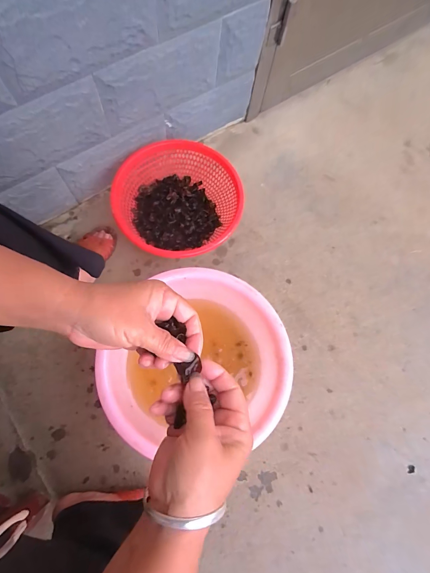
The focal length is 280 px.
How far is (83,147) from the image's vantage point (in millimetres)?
608

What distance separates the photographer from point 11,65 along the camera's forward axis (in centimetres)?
42.9

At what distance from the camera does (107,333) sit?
0.690ft

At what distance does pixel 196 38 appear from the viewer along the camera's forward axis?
0.57 m

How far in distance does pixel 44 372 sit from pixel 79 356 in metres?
0.08

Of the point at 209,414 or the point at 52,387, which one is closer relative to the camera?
the point at 209,414

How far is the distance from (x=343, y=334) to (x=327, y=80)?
30.94 inches

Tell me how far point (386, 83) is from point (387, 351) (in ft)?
2.66

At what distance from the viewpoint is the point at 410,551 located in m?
0.57

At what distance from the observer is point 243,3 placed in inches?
22.75

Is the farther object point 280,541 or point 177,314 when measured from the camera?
point 280,541

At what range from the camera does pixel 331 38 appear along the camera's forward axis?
0.78 meters

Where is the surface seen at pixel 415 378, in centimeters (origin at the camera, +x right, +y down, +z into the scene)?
(45.8, 21.8, 68.0)

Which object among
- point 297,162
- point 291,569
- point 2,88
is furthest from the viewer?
point 297,162

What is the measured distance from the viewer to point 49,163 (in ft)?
1.93

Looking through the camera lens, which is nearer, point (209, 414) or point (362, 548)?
point (209, 414)

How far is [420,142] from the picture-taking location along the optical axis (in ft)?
2.95

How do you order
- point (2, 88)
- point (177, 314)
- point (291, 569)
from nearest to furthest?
point (177, 314) → point (2, 88) → point (291, 569)

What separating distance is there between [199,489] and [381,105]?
1109 mm

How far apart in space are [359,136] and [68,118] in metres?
0.78

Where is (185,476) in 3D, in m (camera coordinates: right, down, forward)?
(-0.021, 0.134, 0.189)

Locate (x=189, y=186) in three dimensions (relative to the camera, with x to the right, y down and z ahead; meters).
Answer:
(-0.071, -0.254, 0.757)

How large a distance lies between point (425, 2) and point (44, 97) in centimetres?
111.2
